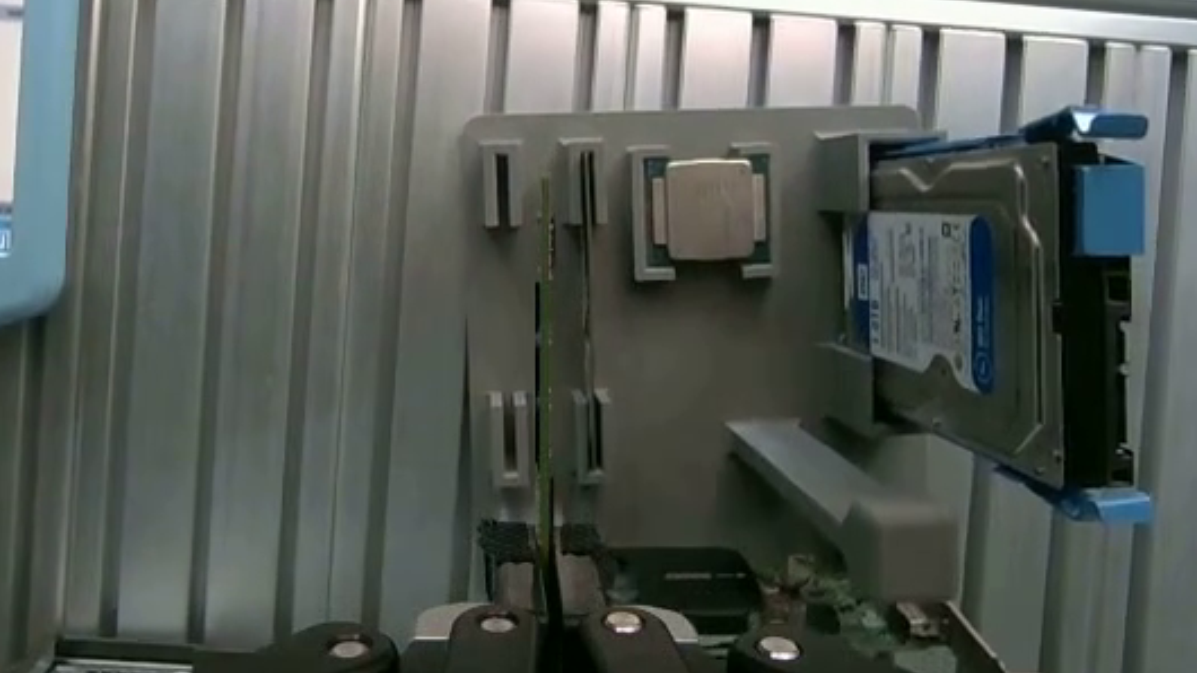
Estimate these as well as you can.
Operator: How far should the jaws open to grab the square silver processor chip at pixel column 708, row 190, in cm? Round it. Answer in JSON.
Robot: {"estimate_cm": 4}
